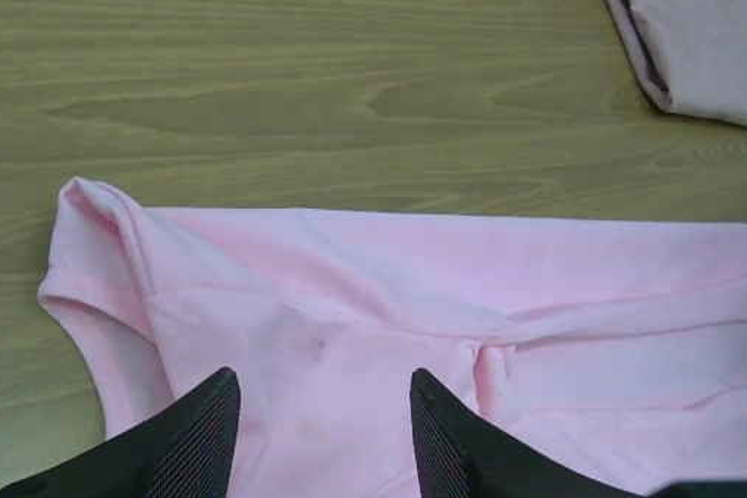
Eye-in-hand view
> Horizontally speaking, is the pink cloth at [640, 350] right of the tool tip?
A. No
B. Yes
B.
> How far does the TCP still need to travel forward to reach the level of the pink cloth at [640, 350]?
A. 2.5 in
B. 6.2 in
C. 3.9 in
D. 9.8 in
B.
